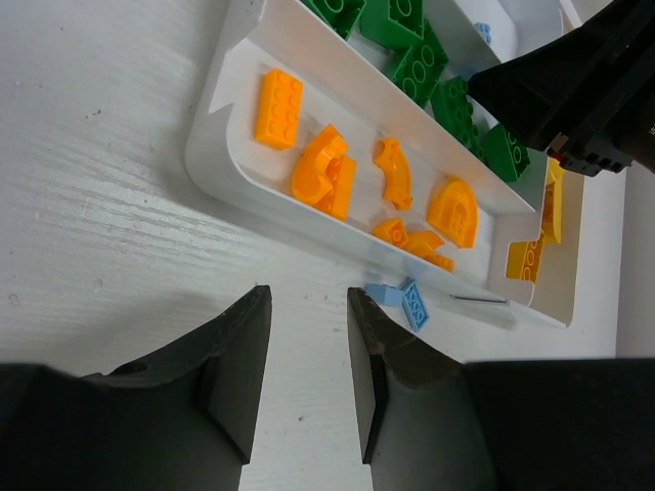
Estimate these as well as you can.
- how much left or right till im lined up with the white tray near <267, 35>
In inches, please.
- It comes to 0.9 in to the left.
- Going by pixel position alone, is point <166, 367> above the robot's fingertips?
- No.
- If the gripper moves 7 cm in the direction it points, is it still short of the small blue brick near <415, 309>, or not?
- no
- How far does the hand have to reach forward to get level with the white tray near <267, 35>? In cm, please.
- Approx. 10.6 cm.
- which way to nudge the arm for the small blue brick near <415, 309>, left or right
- Pretty sure it's right.
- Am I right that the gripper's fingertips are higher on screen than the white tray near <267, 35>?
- No.
